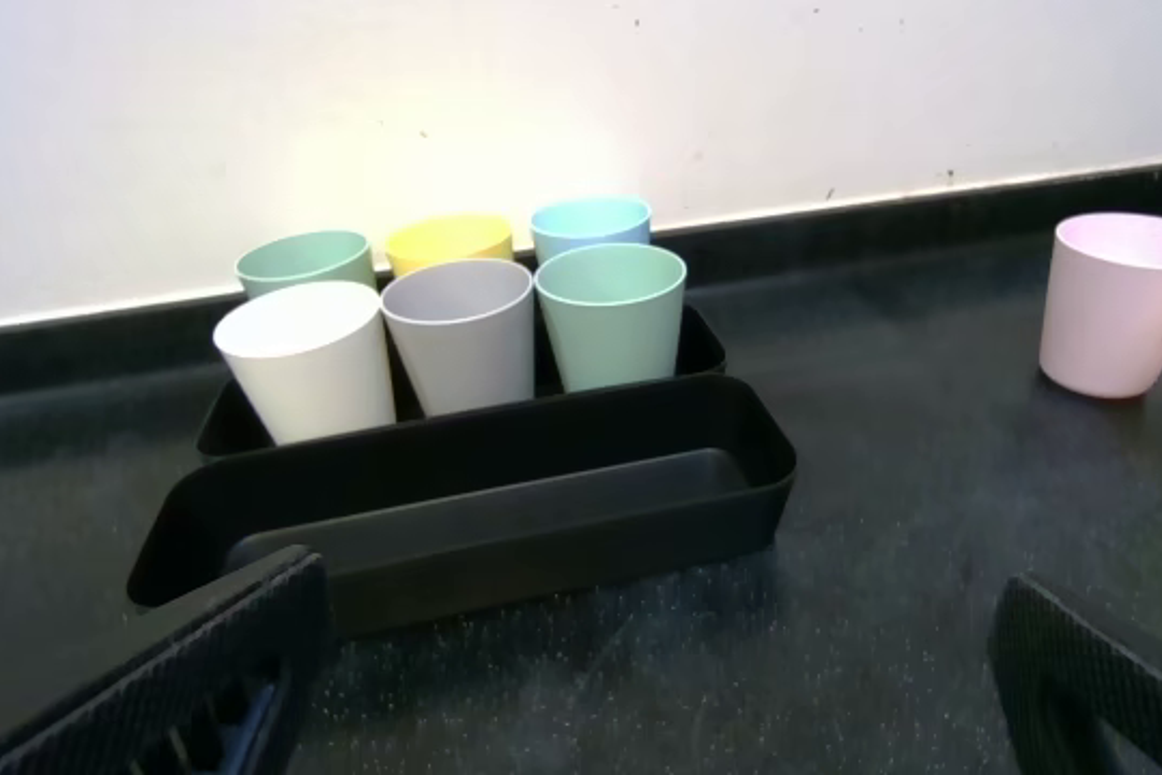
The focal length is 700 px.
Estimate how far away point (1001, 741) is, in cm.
23.2
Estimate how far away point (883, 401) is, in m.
0.406
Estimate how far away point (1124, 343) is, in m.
0.379
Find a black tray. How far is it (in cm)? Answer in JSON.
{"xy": [489, 506], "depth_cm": 35.0}
